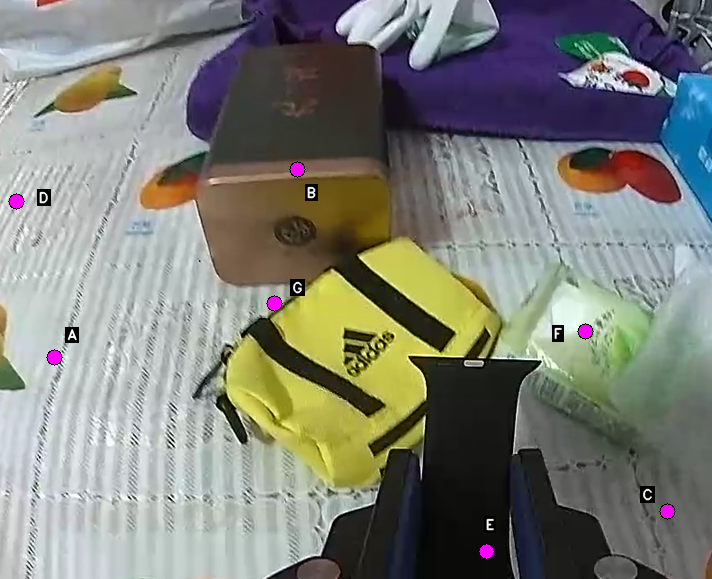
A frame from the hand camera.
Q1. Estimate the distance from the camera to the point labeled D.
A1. 30.9 cm

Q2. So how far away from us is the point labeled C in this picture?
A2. 17.7 cm

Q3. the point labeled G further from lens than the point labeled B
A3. Yes

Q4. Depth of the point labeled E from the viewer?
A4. 10.4 cm

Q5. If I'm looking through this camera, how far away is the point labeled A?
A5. 23.4 cm

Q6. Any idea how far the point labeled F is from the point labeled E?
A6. 12.8 cm

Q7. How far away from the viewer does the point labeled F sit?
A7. 20.7 cm

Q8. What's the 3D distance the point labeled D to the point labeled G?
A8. 20.7 cm

